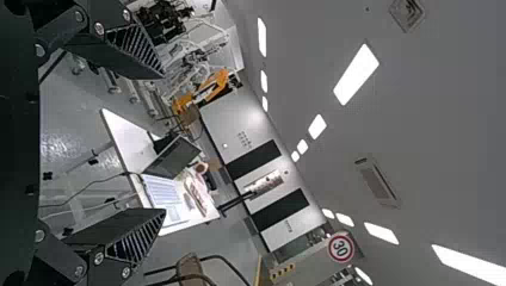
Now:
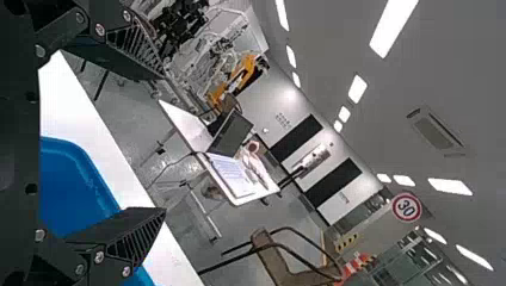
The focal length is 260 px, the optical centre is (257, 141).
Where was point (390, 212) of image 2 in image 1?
[326, 250]
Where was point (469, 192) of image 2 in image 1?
[396, 241]
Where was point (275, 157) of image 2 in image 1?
[229, 174]
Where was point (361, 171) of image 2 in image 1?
[308, 202]
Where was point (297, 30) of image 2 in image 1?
[272, 61]
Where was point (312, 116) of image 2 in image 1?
[273, 141]
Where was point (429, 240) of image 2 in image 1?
[357, 279]
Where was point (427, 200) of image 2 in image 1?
[362, 242]
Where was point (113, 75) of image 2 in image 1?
[70, 61]
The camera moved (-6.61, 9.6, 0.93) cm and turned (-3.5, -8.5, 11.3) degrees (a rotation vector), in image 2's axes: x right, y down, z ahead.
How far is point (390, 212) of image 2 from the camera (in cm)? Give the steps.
In image 1: (326, 250)
Lens distortion: small
Without the rotation = (326, 250) rotated by (3.5, 8.5, -11.3) degrees = (387, 218)
Shift in y = 218 - 212 = 6 px, too small to triangulate
Depth by eye ~ 719.9 cm
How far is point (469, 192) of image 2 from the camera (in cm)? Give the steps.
In image 1: (396, 241)
Lens distortion: small
Without the rotation = (396, 241) rotated by (3.5, 8.5, -11.3) degrees = (464, 197)
Shift in x = 464 - 469 = -5 px, too small to triangulate
Depth by eye ~ 410.1 cm
